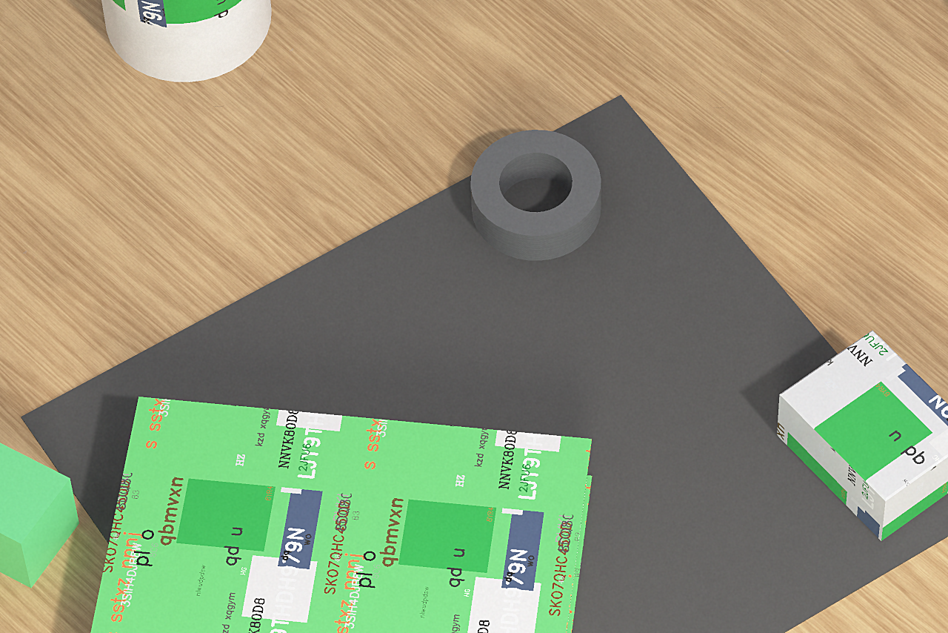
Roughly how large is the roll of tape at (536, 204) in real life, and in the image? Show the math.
Actual size ~ 6.0 cm
Edges: (533, 129), (539, 260)
Apparent size = sqrt((539 - 533)**2 + (260 - 129)**2) = 131 px
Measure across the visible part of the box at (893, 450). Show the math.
Actual size ~ 7.5 cm
Edges: (814, 370), (940, 498)
Apparent size = sqrt((940 - 814)**2 + (498 - 370)**2) = 180 px
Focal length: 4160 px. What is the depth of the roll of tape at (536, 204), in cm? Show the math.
Depth = focal length * actual size / apparent size = 4160 * 6.0 / 131 = 190.5 cm
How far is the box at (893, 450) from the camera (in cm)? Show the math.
Depth = focal length * actual size / apparent size = 4160 * 7.5 / 180 = 173.3 cm
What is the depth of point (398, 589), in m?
1.69
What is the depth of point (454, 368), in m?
1.79
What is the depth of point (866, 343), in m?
1.75
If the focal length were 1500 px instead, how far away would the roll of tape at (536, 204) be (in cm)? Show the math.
Depth = focal length * actual size / apparent size = 1500 * 6.0 / 131 = 68.7 cm
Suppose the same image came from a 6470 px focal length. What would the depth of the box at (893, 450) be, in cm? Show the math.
Depth = focal length * actual size / apparent size = 6470 * 7.5 / 180 = 269.6 cm
